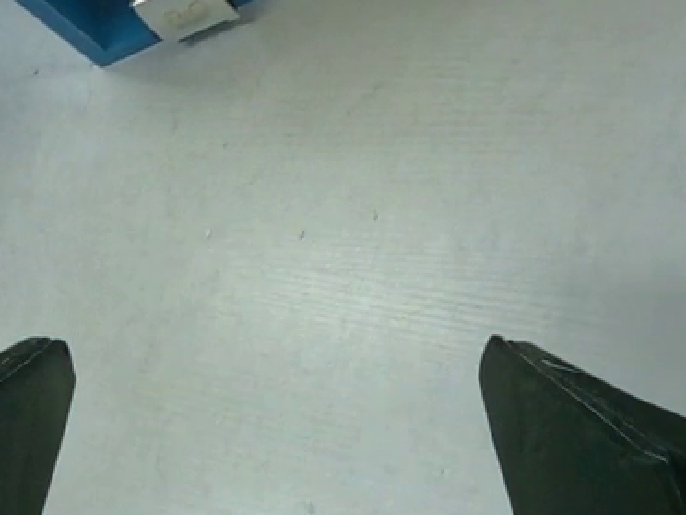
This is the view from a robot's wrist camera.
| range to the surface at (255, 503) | 35 cm |
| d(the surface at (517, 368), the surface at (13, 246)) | 37 cm |
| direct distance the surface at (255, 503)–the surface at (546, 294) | 17 cm |
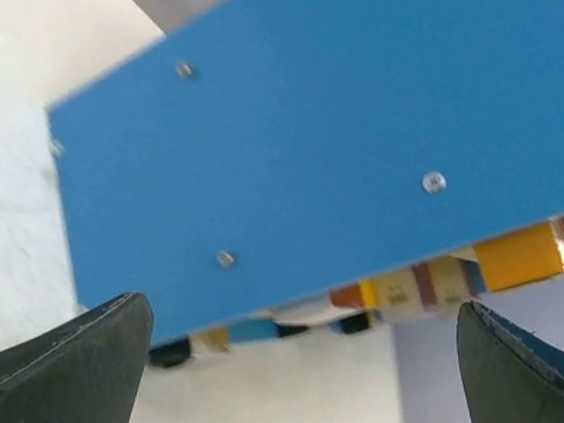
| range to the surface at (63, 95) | 48 cm |
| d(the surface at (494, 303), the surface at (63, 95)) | 69 cm |
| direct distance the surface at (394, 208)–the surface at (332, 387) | 44 cm |
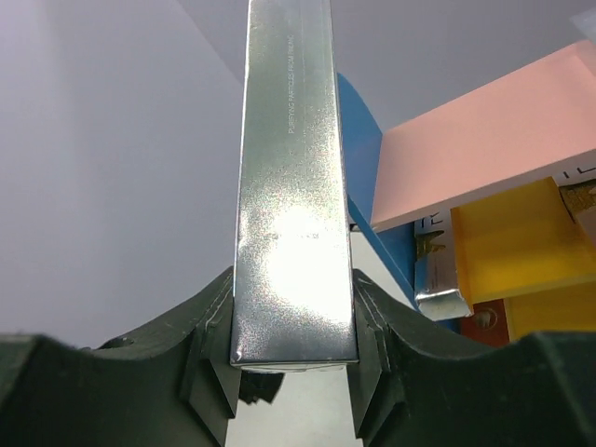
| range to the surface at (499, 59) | 57 cm |
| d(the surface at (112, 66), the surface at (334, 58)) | 73 cm |
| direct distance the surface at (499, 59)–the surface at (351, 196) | 42 cm |
